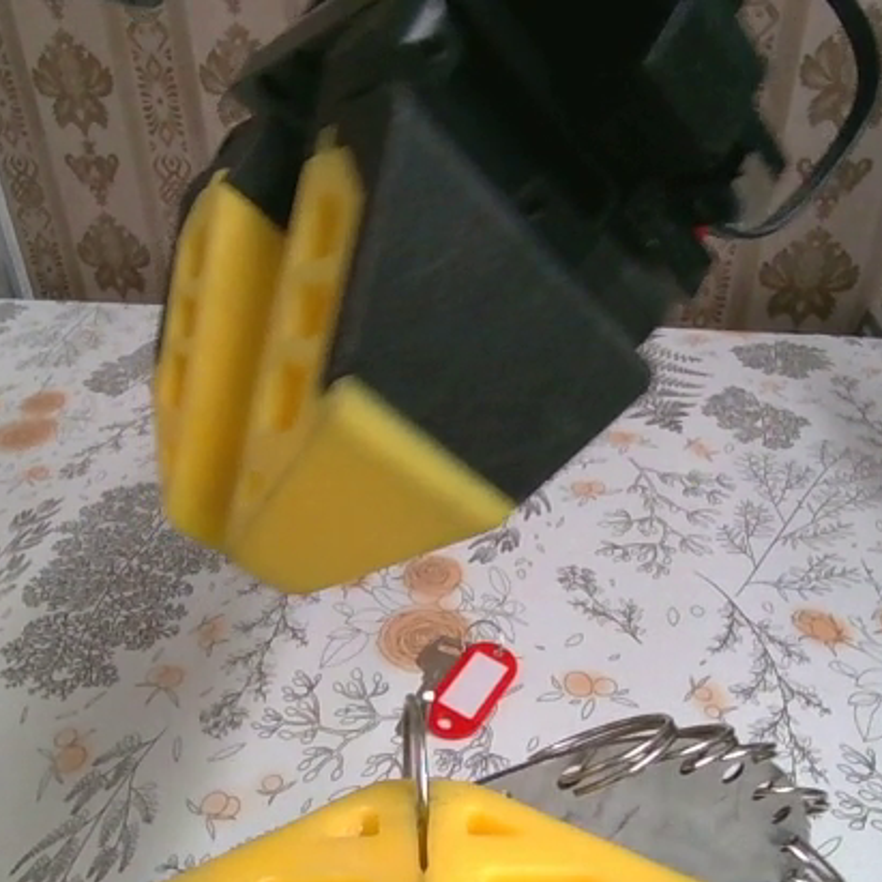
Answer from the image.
The glossy red tag lies at roughly 327 millimeters from the camera.
For the glossy red tag, the width is 22 millimeters.
